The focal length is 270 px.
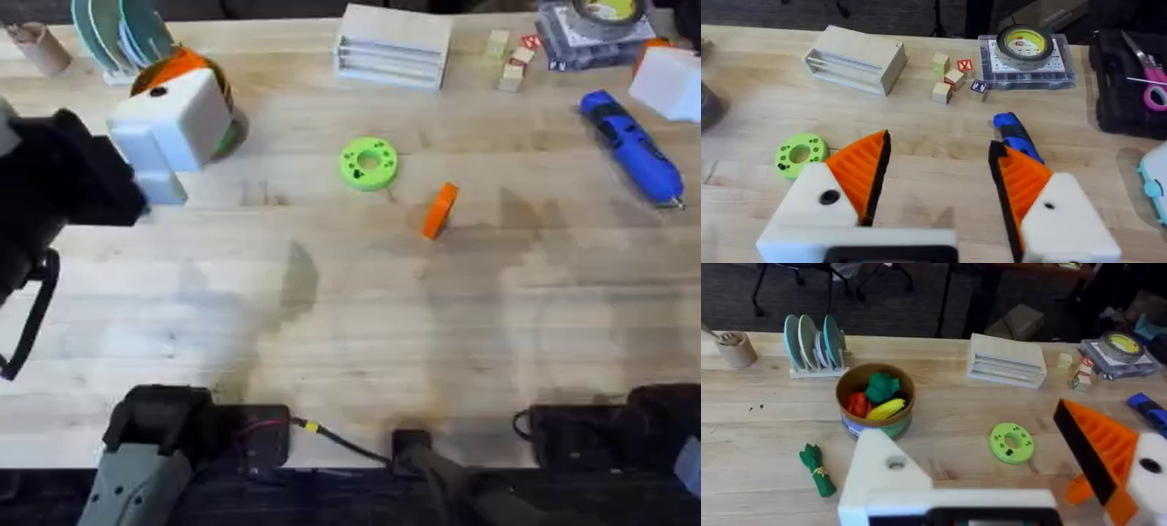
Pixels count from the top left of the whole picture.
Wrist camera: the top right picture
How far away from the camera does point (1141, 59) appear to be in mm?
504

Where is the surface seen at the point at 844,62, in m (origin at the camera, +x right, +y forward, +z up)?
(-0.197, 0.563, 0.137)

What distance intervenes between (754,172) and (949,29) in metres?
1.758

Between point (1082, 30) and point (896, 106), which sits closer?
point (896, 106)

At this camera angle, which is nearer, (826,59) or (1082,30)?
(826,59)

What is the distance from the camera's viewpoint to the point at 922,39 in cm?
64.4

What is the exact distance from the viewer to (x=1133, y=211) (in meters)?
0.429

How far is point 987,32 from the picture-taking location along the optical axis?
1.701 meters

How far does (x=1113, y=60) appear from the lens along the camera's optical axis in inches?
20.82

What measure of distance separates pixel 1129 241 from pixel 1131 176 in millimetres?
112

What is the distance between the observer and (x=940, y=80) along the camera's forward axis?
1.896 feet

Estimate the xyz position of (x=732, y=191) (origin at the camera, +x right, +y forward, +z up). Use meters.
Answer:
(-0.357, 0.463, -0.112)

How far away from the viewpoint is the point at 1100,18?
6.495 ft

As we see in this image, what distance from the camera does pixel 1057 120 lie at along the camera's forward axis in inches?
20.45

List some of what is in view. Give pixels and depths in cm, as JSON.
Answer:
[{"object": "screwdriver", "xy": [1015, 135], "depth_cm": 46.4}]

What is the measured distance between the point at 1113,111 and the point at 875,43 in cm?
47.4

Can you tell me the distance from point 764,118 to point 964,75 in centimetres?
41.7

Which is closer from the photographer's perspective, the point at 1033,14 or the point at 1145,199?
the point at 1145,199
